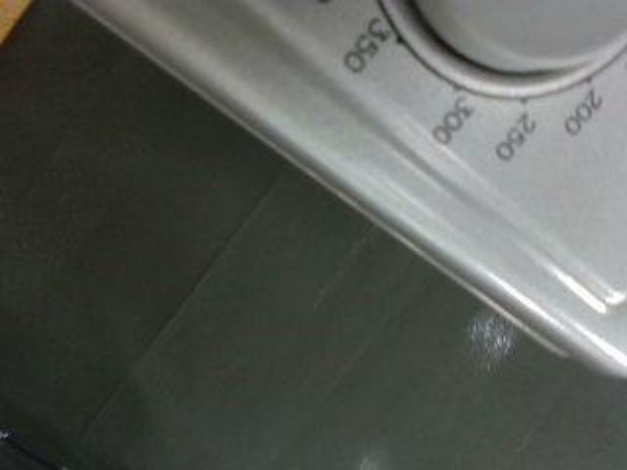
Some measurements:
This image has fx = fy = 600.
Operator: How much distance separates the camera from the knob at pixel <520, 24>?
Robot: 0.071 metres
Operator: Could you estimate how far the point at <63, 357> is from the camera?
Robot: 0.421 metres
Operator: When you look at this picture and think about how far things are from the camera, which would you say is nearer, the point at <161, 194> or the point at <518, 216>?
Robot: the point at <518, 216>
